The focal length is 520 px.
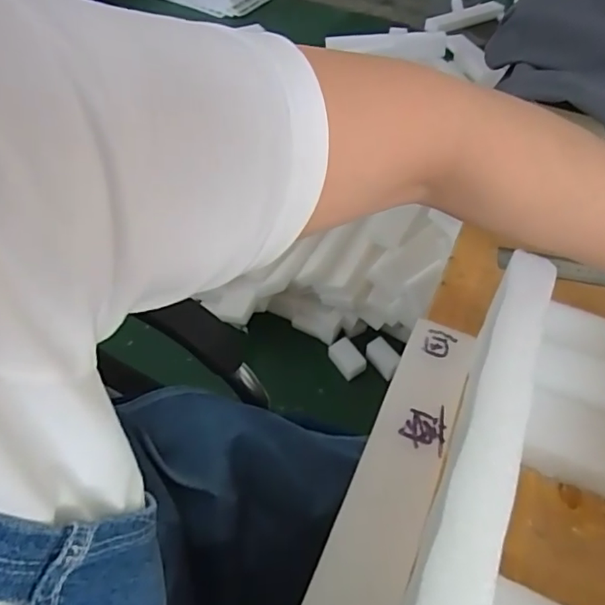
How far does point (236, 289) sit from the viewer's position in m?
1.214

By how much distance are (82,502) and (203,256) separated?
9.4 cm

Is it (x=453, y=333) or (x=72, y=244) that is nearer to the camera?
(x=72, y=244)

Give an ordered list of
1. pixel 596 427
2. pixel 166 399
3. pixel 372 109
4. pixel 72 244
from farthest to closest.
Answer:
pixel 166 399
pixel 596 427
pixel 372 109
pixel 72 244

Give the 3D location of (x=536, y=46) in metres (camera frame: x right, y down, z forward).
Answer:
(0.292, -0.318, 0.582)

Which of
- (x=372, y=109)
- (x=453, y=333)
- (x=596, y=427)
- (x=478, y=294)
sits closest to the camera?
(x=372, y=109)

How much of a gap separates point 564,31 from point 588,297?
323 millimetres

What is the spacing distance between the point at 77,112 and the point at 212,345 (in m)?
0.443

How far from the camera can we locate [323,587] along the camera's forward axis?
33.5 centimetres

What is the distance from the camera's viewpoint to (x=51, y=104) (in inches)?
5.43

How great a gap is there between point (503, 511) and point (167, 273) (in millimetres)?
186

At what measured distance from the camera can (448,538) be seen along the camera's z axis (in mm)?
246

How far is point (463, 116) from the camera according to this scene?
23.9 cm

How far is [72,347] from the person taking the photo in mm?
177

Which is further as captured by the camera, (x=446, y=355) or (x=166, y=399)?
(x=166, y=399)

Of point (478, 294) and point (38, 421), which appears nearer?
point (38, 421)

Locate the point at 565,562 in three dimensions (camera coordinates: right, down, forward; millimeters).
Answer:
(174, 167, 362)

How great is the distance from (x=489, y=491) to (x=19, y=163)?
0.773ft

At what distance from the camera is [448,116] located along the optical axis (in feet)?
0.771

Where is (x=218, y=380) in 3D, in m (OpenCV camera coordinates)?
(-0.084, 0.075, 0.570)

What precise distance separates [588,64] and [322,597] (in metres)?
0.578

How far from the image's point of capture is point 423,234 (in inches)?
45.77

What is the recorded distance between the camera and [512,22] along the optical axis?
2.033ft
